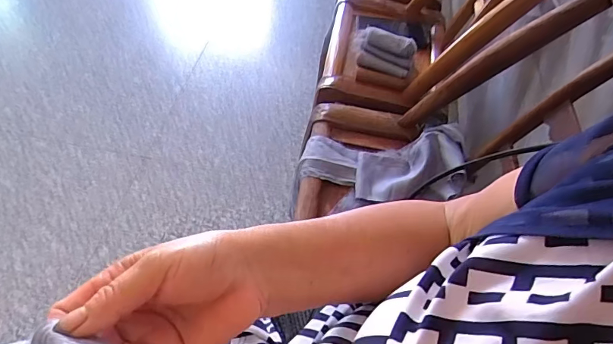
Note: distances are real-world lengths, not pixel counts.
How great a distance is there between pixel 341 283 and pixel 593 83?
0.434 metres

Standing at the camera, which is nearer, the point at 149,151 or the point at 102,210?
the point at 102,210

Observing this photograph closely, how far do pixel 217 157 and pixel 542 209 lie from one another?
99.2cm

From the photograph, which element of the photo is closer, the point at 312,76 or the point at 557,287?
the point at 557,287

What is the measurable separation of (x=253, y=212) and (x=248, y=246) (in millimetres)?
796

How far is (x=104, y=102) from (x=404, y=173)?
915mm

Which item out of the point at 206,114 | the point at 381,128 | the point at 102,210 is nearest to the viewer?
the point at 381,128

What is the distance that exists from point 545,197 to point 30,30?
1659 millimetres

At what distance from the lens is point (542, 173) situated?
28.0cm

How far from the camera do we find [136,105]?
4.114 ft

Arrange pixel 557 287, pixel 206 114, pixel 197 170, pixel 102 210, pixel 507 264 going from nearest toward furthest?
pixel 557 287
pixel 507 264
pixel 102 210
pixel 197 170
pixel 206 114

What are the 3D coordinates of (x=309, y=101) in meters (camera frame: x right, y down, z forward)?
(0.008, -0.210, 1.329)

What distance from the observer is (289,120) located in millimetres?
1279

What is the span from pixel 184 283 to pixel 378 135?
2.038 ft

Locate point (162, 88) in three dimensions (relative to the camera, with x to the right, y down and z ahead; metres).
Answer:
(-0.421, -0.245, 1.303)

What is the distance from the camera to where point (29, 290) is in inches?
35.15

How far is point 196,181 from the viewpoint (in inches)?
43.40

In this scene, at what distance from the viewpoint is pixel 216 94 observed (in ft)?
4.296

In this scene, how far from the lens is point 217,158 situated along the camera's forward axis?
45.54 inches

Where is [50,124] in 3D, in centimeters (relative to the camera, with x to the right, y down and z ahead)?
(-68.0, -12.6, 118.2)

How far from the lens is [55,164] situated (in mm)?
1102

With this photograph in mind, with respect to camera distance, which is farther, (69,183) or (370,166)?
(69,183)

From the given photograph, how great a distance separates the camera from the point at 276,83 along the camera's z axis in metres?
1.388
